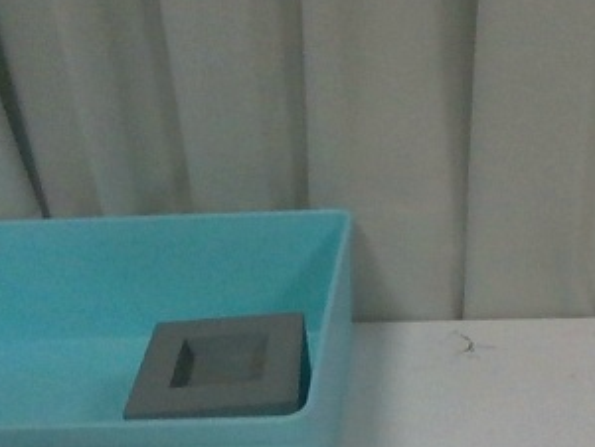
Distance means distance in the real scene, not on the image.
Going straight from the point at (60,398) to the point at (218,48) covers 264 mm.
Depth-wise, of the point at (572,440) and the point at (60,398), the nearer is the point at (572,440).
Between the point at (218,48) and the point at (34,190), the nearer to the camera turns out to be the point at (218,48).
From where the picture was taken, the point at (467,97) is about 529 mm away.
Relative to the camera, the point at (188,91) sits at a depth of 551 mm.
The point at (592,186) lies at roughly 540 mm from the camera.
